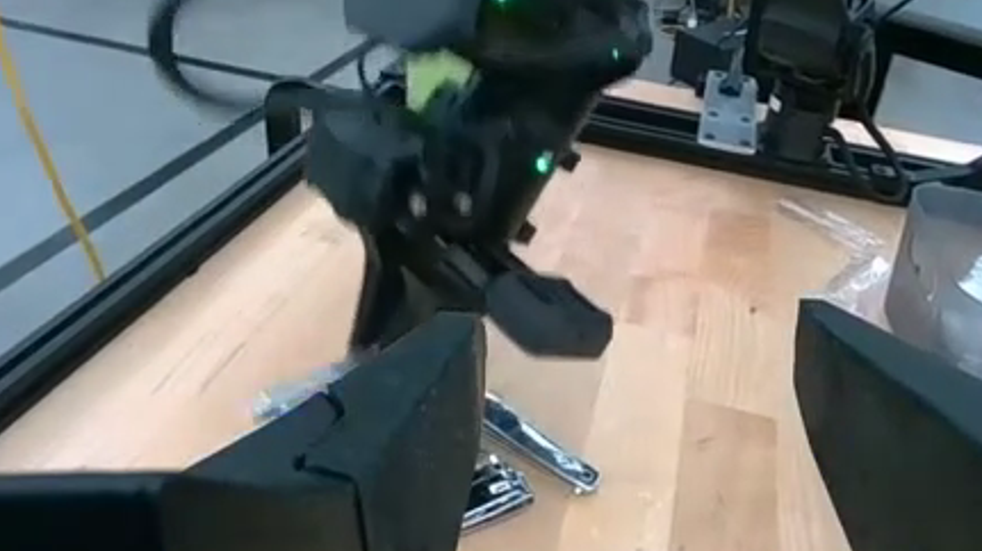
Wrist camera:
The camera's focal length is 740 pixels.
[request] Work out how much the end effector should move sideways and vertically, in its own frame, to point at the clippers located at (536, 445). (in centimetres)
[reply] Left by 2.6 cm; down by 17.6 cm
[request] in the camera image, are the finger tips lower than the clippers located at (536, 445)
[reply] No
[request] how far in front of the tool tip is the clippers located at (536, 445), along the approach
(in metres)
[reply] 0.194 m
